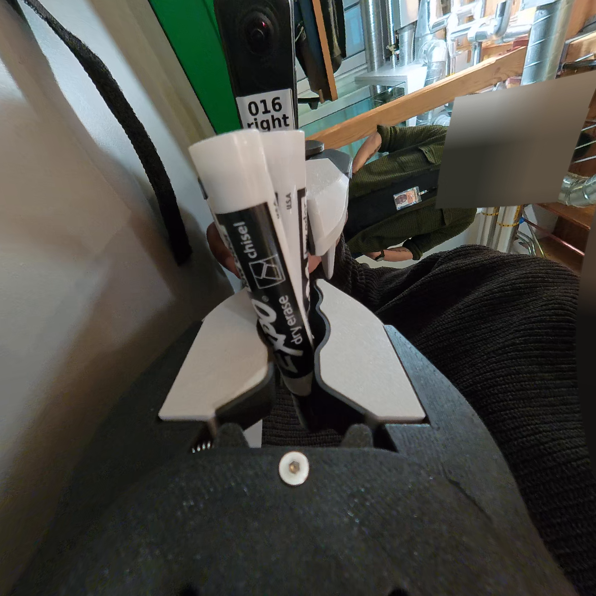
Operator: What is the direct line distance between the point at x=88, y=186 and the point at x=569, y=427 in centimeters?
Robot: The direct distance between the point at x=88, y=186 and the point at x=569, y=427 works out to 32.8 centimetres.
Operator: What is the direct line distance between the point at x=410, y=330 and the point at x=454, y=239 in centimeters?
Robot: The direct distance between the point at x=410, y=330 and the point at x=454, y=239 works out to 343.4 centimetres.
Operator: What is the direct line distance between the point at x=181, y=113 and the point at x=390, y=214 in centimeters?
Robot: The direct distance between the point at x=181, y=113 and the point at x=390, y=214 works out to 116.5 centimetres.
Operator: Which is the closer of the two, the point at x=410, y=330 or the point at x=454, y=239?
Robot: Between the point at x=410, y=330 and the point at x=454, y=239, the one closer to the camera is the point at x=410, y=330.
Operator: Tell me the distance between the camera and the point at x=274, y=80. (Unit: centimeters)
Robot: The camera's distance to the point at x=274, y=80 comes out to 16.4 centimetres.
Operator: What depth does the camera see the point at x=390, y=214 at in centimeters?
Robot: The z-distance from the camera to the point at x=390, y=214 is 123.0 centimetres.
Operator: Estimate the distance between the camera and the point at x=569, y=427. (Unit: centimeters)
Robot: Along the camera's viewing axis, the point at x=569, y=427 is 17.7 centimetres out.
